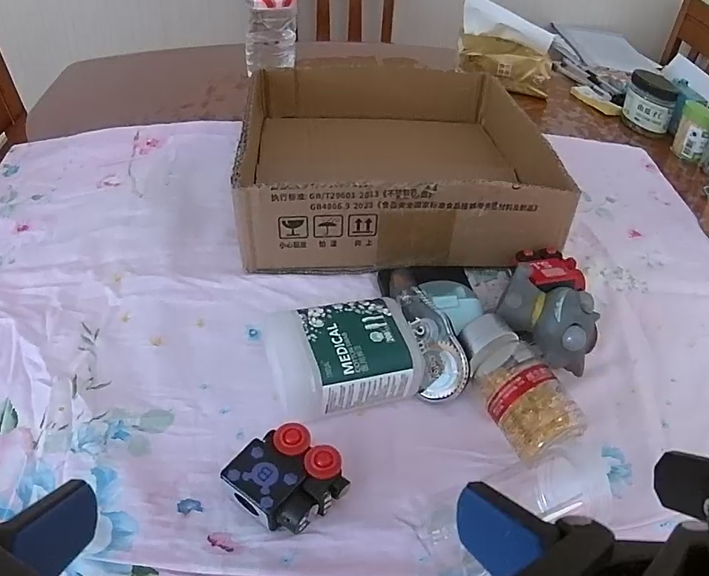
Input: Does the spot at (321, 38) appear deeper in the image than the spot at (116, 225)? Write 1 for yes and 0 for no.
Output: 1
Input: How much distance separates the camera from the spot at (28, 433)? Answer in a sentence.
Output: It's 0.290 meters away.
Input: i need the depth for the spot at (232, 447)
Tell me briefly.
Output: Roughly 0.302 meters from the viewpoint.
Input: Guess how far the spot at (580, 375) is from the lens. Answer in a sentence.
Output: I'd estimate 0.351 meters.
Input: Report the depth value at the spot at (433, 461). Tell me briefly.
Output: Looks like 0.306 meters.
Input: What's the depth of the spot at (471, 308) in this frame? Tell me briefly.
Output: Roughly 0.364 meters.
